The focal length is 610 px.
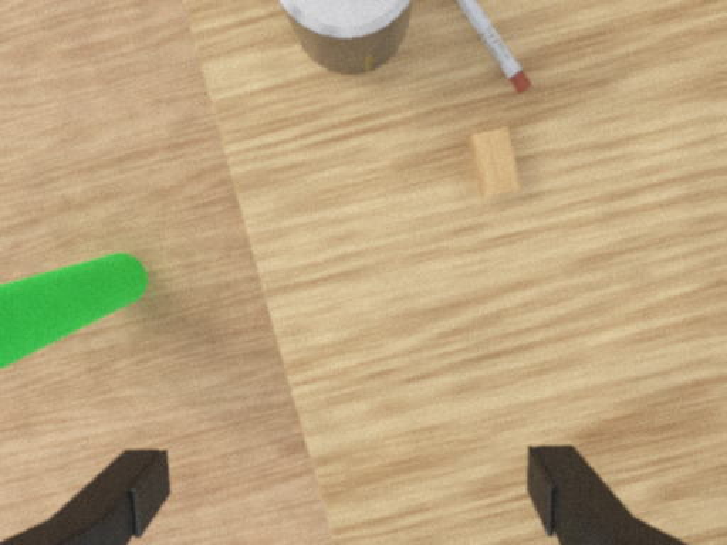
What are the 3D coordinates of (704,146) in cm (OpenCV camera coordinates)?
(22.5, -8.3, 40.0)

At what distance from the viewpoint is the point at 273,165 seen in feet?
1.326

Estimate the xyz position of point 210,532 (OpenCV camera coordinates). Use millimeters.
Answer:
(-278, 475, 1106)

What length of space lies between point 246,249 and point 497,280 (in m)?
0.682

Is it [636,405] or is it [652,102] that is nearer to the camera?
[652,102]

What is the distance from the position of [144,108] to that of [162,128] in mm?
43

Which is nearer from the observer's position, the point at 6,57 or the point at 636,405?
the point at 636,405

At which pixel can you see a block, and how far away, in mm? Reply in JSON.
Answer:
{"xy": [494, 162], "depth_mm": 384}

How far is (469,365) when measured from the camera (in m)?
0.423

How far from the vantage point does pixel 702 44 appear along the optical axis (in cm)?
39.1

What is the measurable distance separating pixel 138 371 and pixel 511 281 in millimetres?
833

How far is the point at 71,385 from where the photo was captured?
1.067m

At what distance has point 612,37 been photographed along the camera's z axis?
391 millimetres

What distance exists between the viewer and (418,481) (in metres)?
0.436

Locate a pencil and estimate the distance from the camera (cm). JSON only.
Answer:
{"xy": [496, 44], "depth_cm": 38.3}

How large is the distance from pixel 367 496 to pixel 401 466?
33mm

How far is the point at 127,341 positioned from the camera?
3.461ft

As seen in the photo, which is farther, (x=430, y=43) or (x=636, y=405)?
(x=636, y=405)

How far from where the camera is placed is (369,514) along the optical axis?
17.31 inches
